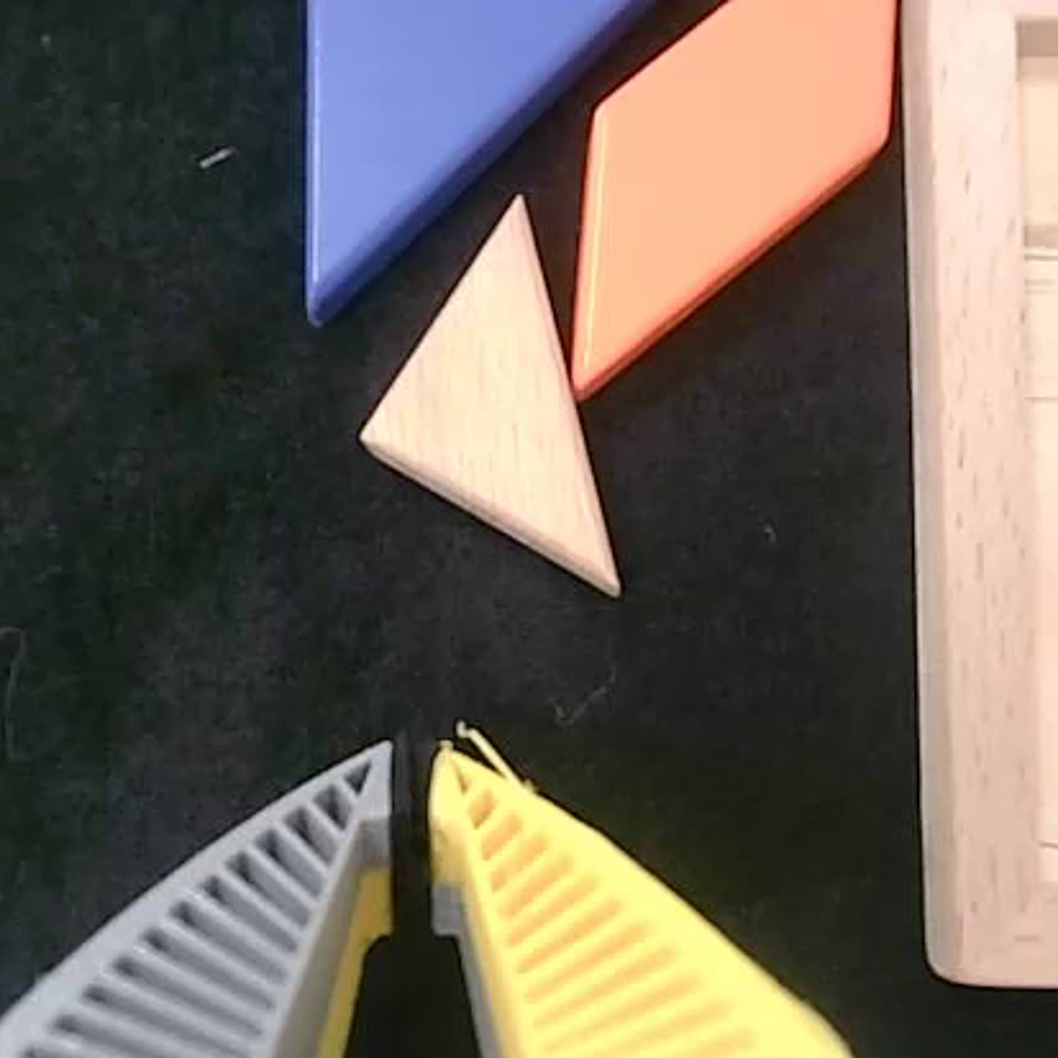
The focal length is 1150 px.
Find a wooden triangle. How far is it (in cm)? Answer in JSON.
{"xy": [498, 408], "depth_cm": 14.8}
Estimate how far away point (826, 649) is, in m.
0.145
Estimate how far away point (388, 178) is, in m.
0.152
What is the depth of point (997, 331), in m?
0.147
